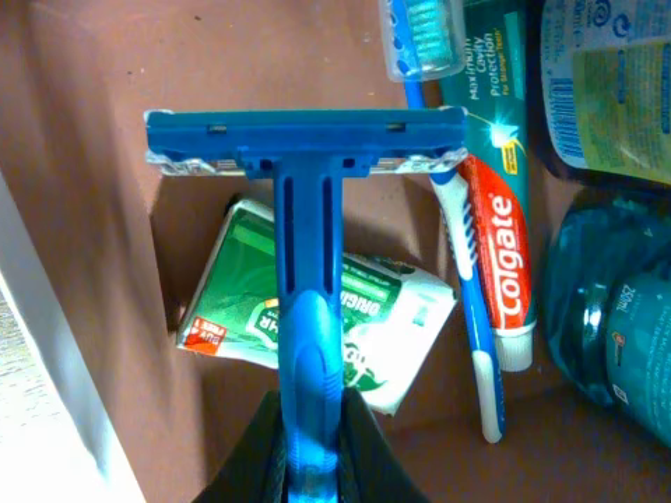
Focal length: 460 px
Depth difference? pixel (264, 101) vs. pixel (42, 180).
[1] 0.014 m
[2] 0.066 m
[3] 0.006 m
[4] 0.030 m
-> [2] 0.066 m
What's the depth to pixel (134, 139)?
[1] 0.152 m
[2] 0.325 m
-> [1] 0.152 m
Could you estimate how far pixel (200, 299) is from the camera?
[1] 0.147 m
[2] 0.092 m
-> [1] 0.147 m
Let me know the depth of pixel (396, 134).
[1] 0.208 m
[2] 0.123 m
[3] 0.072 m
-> [3] 0.072 m
